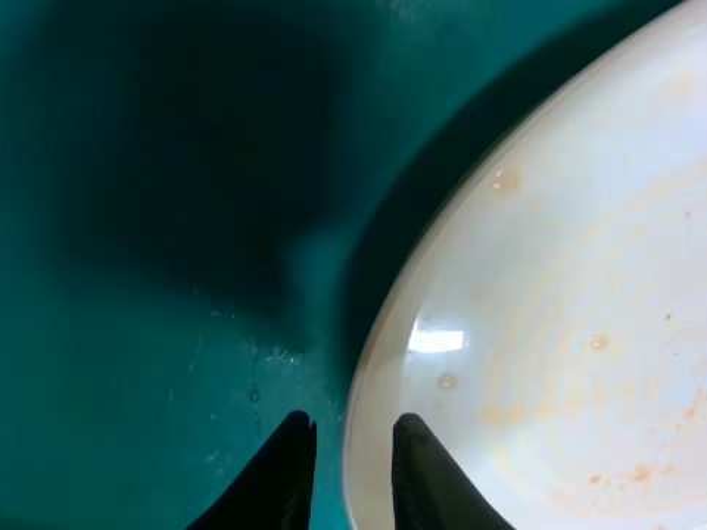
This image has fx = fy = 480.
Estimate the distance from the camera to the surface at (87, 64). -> 7.8 centimeters.
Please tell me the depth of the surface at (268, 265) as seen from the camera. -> 9.7 centimeters.
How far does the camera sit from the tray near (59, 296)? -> 9.5 centimeters.
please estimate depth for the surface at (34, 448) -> 11.1 centimeters.
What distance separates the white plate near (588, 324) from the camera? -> 10.7 centimeters.
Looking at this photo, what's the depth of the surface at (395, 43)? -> 8.3 centimeters.
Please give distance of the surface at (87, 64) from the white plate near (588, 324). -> 11.1 centimeters.
